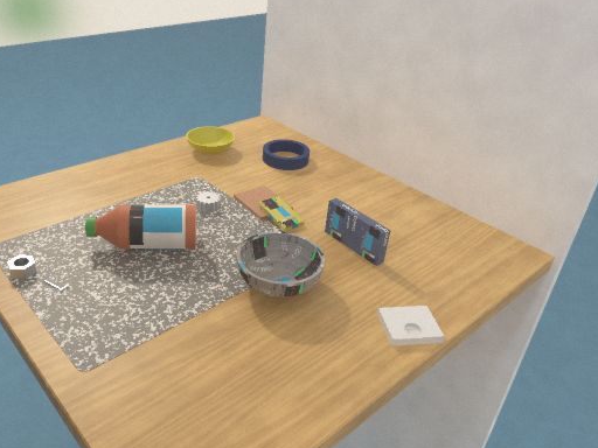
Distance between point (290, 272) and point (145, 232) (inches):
9 inches
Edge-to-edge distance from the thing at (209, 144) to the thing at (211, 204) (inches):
6 inches
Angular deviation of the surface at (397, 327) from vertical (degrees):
89°
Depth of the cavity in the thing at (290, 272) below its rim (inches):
2 inches
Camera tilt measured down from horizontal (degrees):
32°
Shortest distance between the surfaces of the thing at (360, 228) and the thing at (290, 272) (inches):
3 inches
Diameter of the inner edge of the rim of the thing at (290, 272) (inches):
4 inches
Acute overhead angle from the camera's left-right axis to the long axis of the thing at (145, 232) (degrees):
8°
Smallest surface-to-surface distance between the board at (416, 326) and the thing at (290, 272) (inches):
3 inches
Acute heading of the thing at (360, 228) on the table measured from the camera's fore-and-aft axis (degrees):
46°
